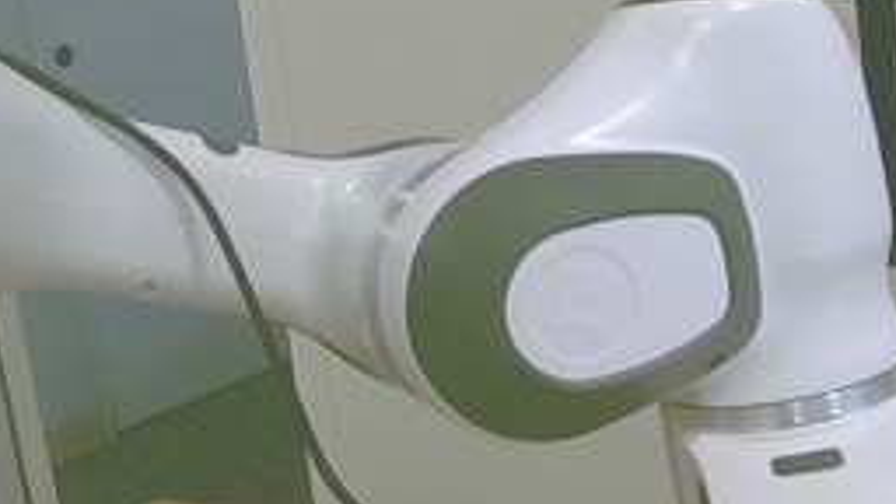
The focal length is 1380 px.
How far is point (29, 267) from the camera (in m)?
0.453
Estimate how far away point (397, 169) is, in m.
0.483
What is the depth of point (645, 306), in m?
0.401
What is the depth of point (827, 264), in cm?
42.9
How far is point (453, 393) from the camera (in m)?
0.410
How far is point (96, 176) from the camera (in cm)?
46.8
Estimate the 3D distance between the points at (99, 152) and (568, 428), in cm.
18.5
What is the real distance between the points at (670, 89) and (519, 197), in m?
0.064
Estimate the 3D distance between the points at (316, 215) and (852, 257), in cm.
18.7
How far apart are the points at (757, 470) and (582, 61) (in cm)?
14.0
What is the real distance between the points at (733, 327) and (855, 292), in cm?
5.3
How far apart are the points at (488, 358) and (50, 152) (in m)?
0.160
